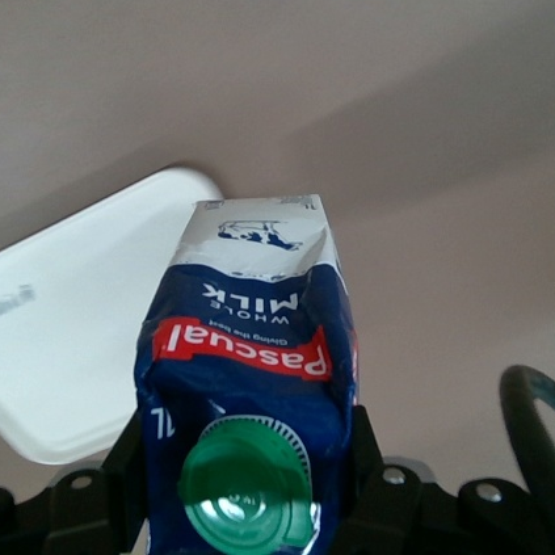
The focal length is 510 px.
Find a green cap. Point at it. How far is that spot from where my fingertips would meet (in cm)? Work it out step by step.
Where the fingertips would meet: at (250, 427), depth ≈ 16.4 cm
Green cap: at (244, 486), depth ≈ 11.5 cm
Ahead = object depth - fingertip depth = 11.5 - 16.4 = -4.9 cm
Right of the fingertips ≈ 0.2 cm
Down from the fingertips ≈ -0.4 cm
Distance = √(ahead² + right² + down²) = √((-4.9)² + 0.2² + (-0.4)²) = 4.9 cm
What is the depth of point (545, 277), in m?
0.446
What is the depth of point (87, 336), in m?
0.444
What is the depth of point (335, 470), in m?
0.122
